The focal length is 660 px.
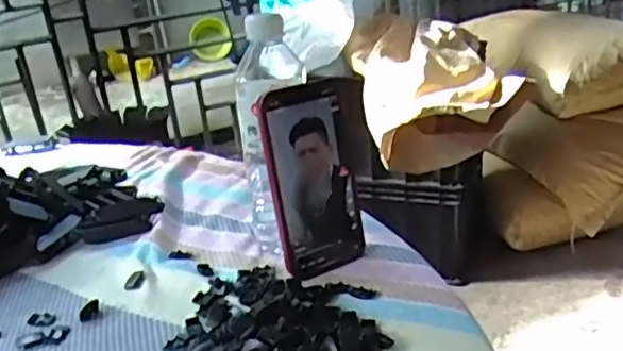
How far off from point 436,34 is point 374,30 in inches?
7.01

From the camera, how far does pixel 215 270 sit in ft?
1.946

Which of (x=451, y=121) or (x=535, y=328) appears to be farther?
(x=535, y=328)

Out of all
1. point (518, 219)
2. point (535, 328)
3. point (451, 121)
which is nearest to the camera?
point (451, 121)

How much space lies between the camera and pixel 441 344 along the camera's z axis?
0.465 meters

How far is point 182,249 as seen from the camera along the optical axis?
2.089 ft

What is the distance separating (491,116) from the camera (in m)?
1.598

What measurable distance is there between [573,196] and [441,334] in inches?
67.60

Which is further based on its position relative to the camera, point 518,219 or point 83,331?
point 518,219

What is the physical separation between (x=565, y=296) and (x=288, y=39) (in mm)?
1091

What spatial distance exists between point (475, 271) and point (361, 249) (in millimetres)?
1502

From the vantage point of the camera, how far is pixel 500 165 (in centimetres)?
246.7

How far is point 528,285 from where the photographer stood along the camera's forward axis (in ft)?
6.398

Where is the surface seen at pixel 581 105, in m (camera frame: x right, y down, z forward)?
(0.820, -0.212, 2.023)

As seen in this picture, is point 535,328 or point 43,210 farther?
point 535,328

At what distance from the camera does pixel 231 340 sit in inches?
17.68

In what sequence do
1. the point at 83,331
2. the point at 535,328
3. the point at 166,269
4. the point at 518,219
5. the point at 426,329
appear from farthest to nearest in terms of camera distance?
the point at 518,219 > the point at 535,328 > the point at 166,269 > the point at 83,331 > the point at 426,329

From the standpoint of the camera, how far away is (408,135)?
1622 millimetres

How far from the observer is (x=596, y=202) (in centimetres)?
202.2

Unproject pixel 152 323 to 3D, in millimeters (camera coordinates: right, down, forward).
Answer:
(-127, 118, 529)

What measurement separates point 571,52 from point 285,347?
1668 millimetres

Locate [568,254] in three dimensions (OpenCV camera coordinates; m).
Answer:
(0.789, 0.243, 2.041)

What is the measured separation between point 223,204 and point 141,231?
3.50 inches
